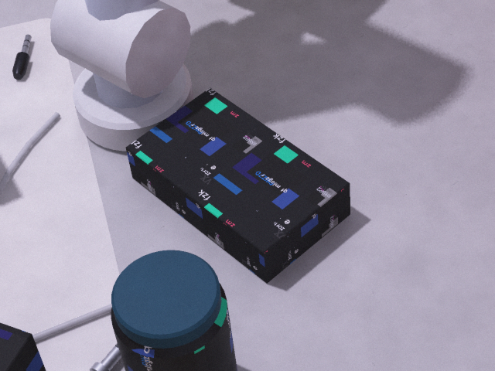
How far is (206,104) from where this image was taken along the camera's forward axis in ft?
3.248

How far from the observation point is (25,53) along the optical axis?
109.7 centimetres

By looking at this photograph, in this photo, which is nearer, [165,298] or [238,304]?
[165,298]

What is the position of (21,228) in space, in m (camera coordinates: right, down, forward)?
(-0.192, 0.036, 0.966)

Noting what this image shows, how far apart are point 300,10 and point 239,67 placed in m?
0.099

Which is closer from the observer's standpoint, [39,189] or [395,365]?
[395,365]

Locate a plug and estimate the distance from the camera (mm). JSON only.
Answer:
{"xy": [22, 59], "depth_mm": 1090}

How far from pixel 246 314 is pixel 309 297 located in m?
0.052

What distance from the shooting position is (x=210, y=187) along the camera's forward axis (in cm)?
92.6

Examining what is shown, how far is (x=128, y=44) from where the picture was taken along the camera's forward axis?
92.5 cm

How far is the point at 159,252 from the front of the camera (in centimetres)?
77.2

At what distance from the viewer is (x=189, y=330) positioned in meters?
0.730

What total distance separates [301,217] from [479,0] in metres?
0.354

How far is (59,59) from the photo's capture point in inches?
43.51

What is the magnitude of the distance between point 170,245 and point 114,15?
0.637 feet

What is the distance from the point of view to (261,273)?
0.905m

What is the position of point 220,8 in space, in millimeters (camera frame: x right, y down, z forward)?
(-27, -176, 1138)
